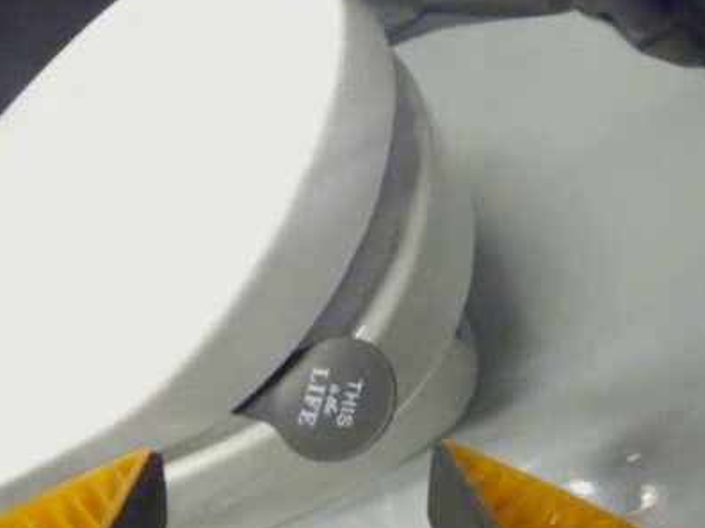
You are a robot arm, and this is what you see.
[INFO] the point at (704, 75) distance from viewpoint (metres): 0.629
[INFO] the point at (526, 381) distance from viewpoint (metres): 0.534
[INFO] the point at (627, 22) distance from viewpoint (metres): 0.686
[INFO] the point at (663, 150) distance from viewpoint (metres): 0.604
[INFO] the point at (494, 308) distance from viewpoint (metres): 0.589
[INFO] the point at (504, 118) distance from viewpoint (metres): 0.721
